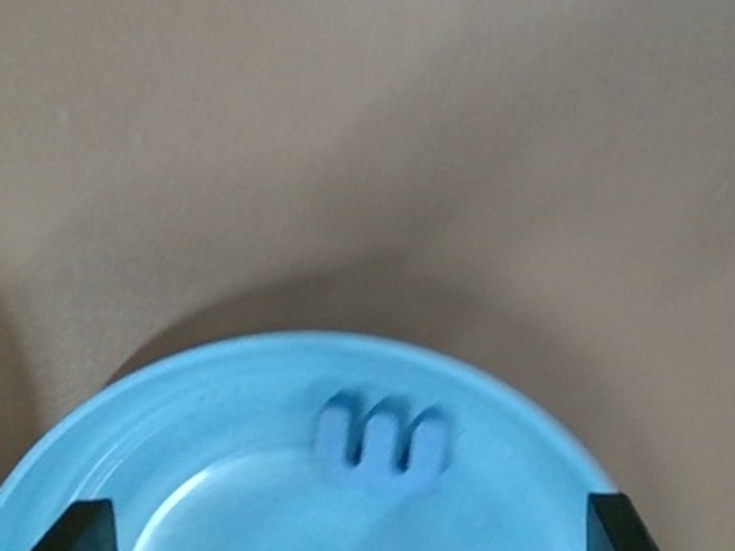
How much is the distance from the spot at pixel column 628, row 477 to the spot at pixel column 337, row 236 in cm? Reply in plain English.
11.7 cm or so.
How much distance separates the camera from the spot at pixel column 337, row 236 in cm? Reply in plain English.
The spot at pixel column 337, row 236 sits about 23.3 cm away.
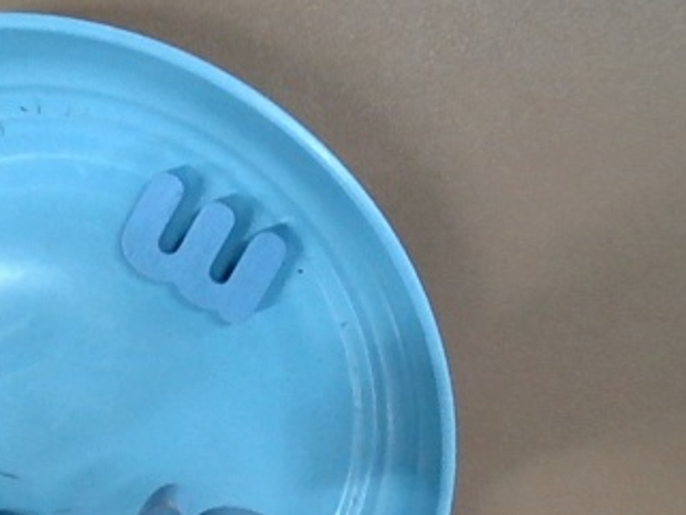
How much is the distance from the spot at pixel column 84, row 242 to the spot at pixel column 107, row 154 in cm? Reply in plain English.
2.3 cm or so.
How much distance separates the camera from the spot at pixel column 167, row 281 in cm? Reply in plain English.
The spot at pixel column 167, row 281 sits about 19.6 cm away.
